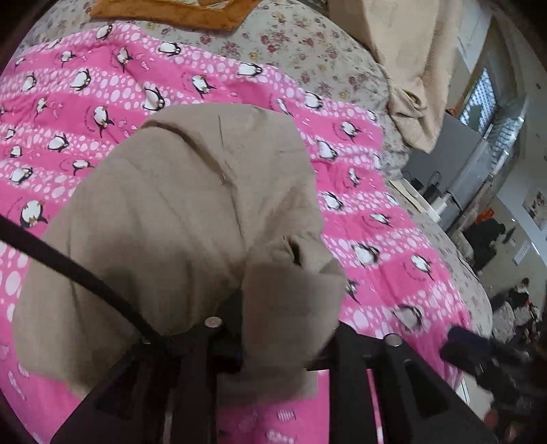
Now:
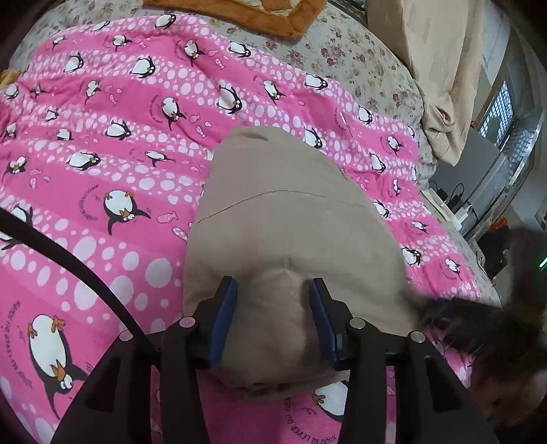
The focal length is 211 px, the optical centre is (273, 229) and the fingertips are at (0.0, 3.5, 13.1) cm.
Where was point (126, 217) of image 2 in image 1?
[31, 224]
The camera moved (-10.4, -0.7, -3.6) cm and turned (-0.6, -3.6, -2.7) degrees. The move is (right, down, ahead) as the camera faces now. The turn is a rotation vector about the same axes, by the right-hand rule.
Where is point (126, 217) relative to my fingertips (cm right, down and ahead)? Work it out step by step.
In image 1: (31, 224)
Lens distortion: too large to triangulate
Depth: about 14.6 cm
Right of the camera: about -12.5 cm
Down from the camera: about -1.0 cm
From the fingertips = (right, down, depth) - fingertips = (-12.5, -1.0, 14.6) - (0.0, 3.5, 13.1) = (-12.5, -4.5, 1.5) cm
Between the fingers? no
